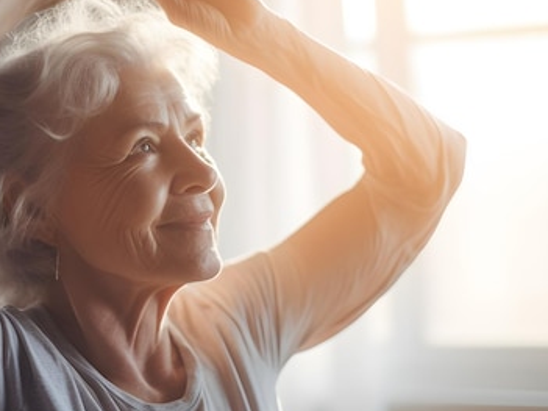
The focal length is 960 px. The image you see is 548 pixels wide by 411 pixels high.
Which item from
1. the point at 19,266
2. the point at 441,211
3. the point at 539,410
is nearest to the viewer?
the point at 19,266

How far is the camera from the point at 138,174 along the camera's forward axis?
961mm

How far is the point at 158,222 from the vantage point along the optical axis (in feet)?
3.16

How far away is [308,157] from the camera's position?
211cm

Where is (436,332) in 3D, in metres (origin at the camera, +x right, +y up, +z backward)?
(0.37, -0.29, -2.25)

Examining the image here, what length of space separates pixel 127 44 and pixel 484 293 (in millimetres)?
1406

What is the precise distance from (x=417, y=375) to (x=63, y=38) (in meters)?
1.48

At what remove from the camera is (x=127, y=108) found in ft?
3.19

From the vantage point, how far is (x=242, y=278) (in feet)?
3.73

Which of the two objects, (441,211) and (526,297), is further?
(526,297)

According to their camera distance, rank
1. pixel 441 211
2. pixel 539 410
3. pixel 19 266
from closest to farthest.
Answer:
pixel 19 266, pixel 441 211, pixel 539 410

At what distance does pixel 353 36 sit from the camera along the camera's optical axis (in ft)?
7.53

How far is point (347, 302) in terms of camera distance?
3.85 feet

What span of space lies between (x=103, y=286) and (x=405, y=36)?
1.43m

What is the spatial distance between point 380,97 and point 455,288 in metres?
1.14

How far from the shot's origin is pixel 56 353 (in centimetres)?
91

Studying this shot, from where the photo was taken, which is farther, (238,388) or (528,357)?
(528,357)

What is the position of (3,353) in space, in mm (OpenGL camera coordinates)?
(-245, -135, -850)

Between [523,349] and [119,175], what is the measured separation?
57.7 inches

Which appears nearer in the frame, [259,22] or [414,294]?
[259,22]

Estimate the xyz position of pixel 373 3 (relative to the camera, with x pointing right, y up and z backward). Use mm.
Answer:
(231, 469, -2257)

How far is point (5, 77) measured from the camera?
97cm

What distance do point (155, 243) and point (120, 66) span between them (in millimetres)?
188
